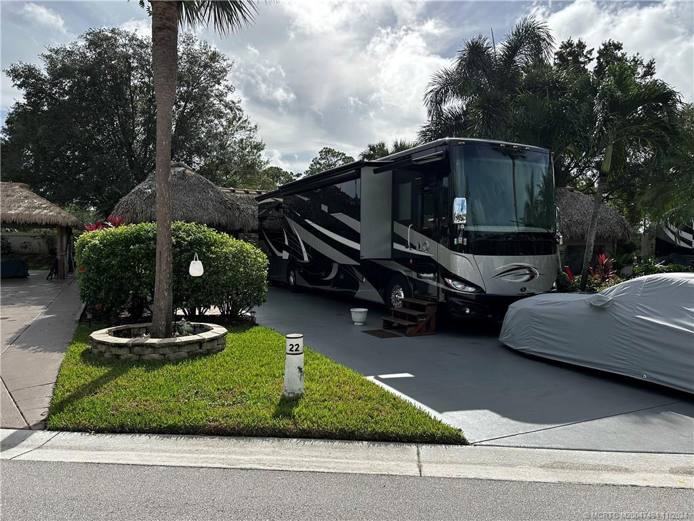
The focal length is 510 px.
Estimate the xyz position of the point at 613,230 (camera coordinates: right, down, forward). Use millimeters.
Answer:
(11050, -1250, 20953)

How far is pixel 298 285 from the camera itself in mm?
15352

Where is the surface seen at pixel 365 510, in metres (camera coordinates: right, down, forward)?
(0.12, 1.62, 3.27)

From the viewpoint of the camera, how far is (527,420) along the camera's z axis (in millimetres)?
4902

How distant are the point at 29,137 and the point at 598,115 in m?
24.6

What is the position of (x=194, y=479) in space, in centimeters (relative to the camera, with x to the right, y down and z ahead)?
(-111, 159, 367)

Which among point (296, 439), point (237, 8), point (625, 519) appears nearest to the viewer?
point (625, 519)

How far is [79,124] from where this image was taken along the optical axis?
2425cm

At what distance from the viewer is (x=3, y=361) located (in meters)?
6.90

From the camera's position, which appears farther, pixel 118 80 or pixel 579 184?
pixel 579 184

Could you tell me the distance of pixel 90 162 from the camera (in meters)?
24.8

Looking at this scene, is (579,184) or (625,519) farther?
(579,184)

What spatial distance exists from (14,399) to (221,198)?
540 inches

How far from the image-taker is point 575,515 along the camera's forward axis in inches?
127

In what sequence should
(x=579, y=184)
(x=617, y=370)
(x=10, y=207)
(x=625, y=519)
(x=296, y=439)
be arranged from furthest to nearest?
(x=579, y=184), (x=10, y=207), (x=617, y=370), (x=296, y=439), (x=625, y=519)

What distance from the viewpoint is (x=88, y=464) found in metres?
3.94

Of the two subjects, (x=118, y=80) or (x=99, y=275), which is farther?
(x=118, y=80)

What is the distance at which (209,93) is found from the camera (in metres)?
26.5

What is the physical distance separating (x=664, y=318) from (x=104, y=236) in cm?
851

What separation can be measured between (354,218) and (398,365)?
4.41 meters

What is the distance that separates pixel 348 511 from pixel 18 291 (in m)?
16.0

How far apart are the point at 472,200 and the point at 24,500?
7153 millimetres

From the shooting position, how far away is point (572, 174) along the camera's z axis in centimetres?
2678
